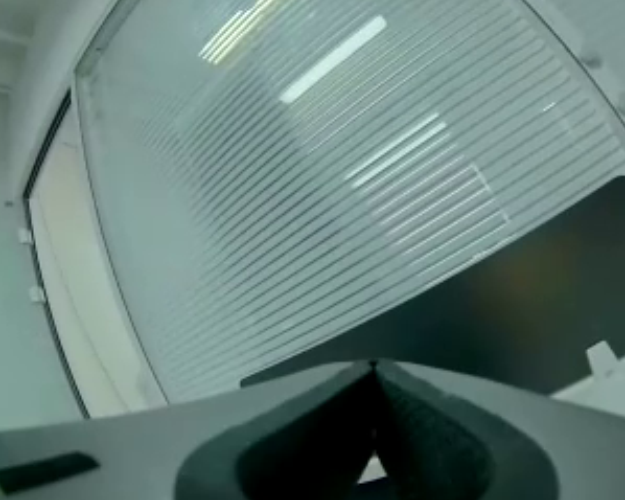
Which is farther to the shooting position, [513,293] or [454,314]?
[454,314]

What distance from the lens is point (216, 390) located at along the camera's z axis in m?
0.78

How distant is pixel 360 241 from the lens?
1.811ft

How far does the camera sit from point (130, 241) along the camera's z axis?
0.92m

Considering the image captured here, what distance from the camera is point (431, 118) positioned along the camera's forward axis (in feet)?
1.51

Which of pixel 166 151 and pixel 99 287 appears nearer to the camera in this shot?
pixel 166 151

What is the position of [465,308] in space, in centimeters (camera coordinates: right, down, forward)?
(22.2, 9.2, 43.1)

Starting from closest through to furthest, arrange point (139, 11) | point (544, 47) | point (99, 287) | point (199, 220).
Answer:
point (544, 47) < point (199, 220) < point (139, 11) < point (99, 287)

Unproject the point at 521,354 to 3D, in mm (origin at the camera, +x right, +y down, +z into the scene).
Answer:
(300, 164, 396)

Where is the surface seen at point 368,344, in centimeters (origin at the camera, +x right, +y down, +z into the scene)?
(9.0, 15.8, 51.6)

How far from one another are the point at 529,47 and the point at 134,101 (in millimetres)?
1059

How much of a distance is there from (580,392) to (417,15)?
0.68 meters

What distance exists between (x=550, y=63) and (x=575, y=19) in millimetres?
92

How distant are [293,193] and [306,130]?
125mm

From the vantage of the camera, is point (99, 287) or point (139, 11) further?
point (99, 287)

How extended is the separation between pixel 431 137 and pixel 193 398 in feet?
2.83

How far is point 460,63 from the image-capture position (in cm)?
42.1

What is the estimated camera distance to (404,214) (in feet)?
1.66

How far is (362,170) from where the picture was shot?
535 millimetres

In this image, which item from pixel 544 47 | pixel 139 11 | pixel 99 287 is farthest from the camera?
pixel 99 287

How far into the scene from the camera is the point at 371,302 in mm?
553

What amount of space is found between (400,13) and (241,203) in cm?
49.7

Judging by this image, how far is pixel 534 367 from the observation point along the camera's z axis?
0.39 metres
